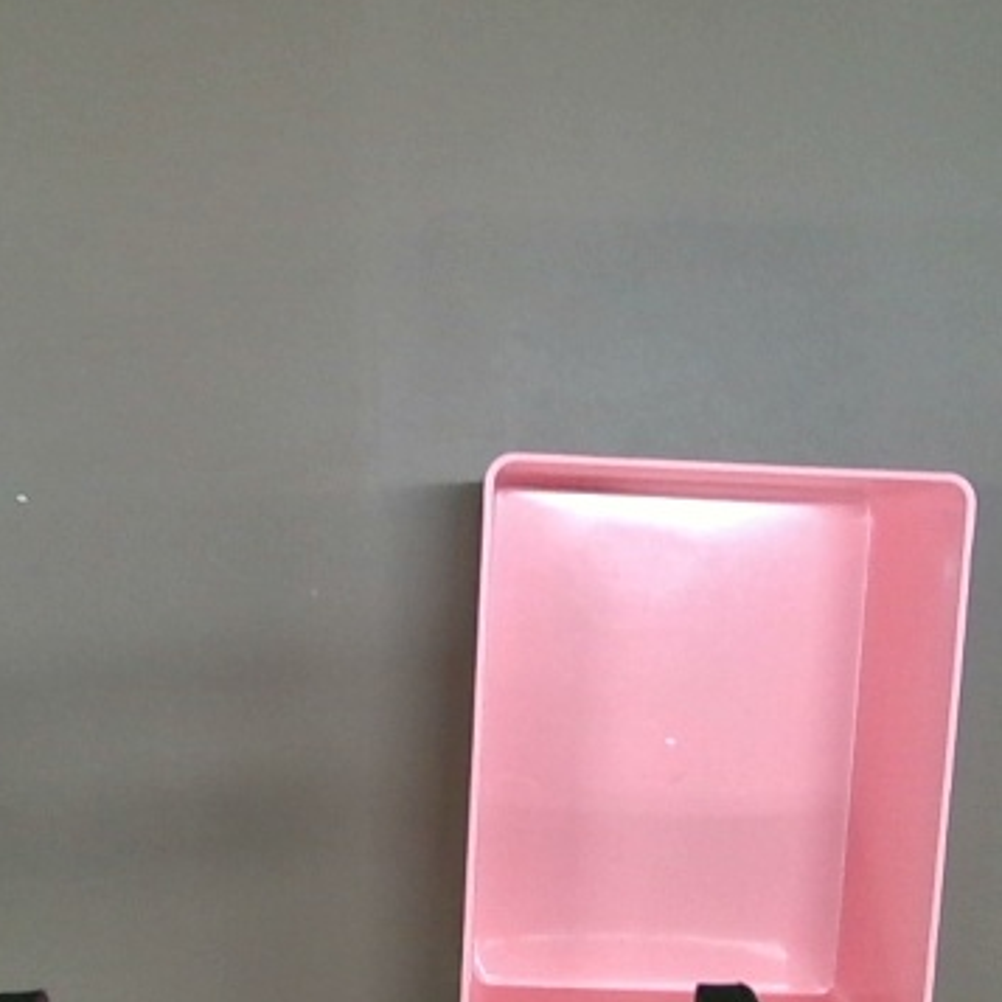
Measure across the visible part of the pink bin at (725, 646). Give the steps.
Physical span ≈ 25.5 cm
Edges: (472, 768), (946, 790)
Span in the image = √((946 − 472)² + (790 − 768)²) = 475 px
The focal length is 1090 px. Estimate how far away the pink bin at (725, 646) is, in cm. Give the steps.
Distance = focal length × physical span / span in the image = 1090 × 25.5 / 475 = 58.5 cm
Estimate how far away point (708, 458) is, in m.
0.620
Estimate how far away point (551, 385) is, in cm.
61.6
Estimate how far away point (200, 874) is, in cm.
64.0
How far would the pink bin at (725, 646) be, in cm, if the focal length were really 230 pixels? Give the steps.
Distance = focal length × physical span / span in the image = 230 × 25.5 / 475 = 12.3 cm
